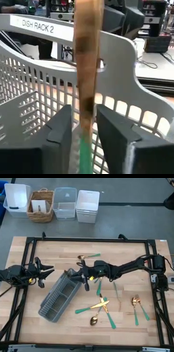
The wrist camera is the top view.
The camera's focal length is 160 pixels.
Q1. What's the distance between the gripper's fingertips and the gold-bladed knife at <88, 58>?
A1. The gold-bladed knife at <88, 58> lies roughly 42 mm from the fingertips.

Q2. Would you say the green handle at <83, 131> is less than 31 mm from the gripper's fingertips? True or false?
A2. true

